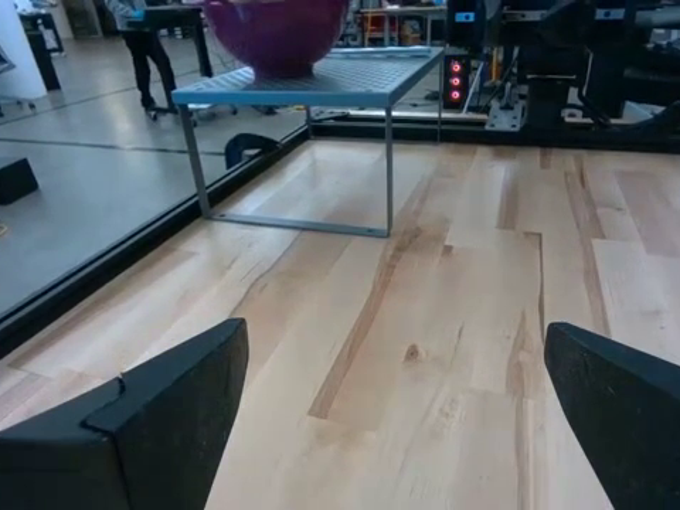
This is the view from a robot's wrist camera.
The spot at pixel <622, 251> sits 50.2 cm from the camera.
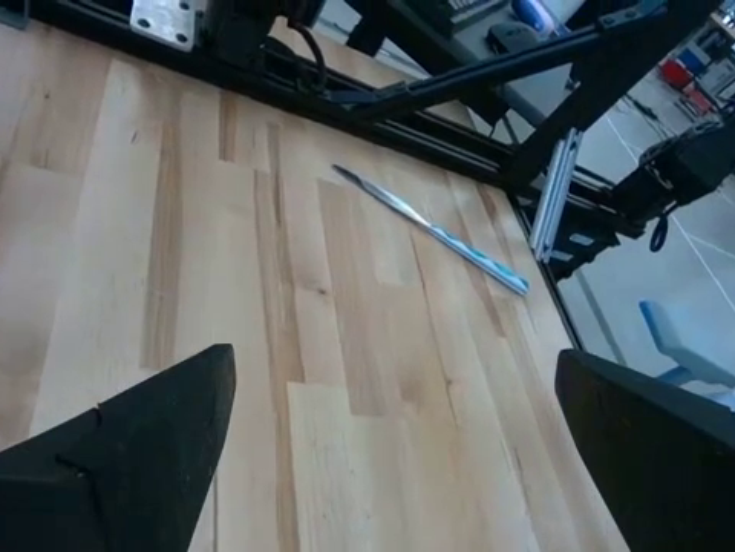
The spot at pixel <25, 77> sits 33.1 cm from the camera.
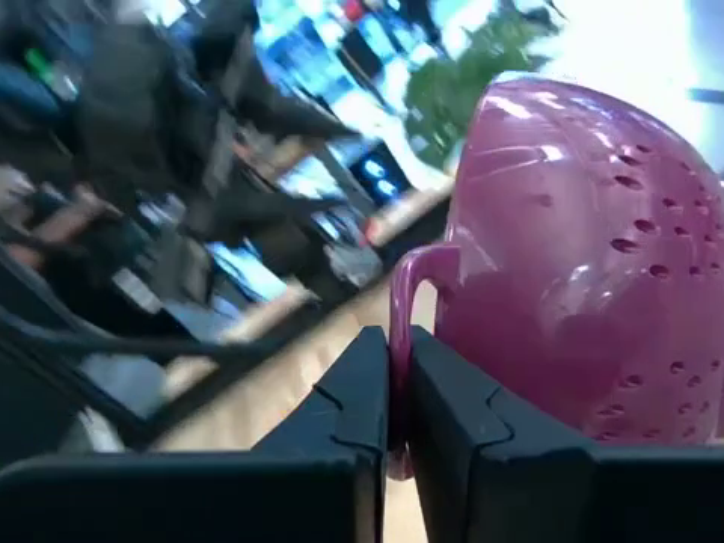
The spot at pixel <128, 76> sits 23.0 cm from the camera.
